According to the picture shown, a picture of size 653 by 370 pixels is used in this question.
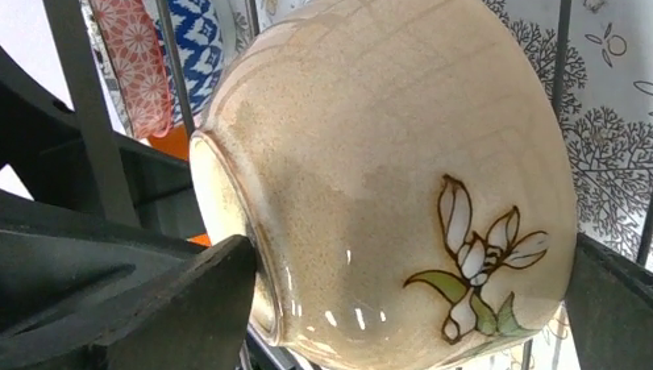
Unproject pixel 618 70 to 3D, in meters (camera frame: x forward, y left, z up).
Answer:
(0.142, -0.078, 0.031)

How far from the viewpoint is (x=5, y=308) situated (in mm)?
183

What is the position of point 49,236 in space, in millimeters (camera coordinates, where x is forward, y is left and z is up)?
(171, 76, -14)

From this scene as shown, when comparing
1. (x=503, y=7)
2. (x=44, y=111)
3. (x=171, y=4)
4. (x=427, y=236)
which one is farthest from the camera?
(x=171, y=4)

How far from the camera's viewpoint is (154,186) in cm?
22.9

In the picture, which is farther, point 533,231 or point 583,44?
point 583,44

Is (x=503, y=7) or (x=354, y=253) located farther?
(x=503, y=7)

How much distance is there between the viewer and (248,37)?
0.336 metres

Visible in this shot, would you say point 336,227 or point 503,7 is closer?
point 336,227

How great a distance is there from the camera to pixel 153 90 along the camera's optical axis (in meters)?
0.300

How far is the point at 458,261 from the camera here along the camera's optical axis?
0.402 ft

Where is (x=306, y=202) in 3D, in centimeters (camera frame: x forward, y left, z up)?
(12.9, 0.4, -0.4)

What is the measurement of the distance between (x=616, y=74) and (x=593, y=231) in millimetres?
52

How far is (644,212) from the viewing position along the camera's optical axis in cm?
15.0

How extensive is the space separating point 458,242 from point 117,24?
220 mm

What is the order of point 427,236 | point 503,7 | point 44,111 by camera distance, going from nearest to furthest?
1. point 427,236
2. point 503,7
3. point 44,111

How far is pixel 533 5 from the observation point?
0.522ft

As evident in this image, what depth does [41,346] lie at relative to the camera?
0.084 m

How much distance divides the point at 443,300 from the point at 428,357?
1.7 centimetres

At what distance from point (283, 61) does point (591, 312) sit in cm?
9.1

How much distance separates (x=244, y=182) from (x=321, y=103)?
0.027m

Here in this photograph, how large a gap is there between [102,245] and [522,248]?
4.70 inches

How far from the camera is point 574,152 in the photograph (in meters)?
0.165
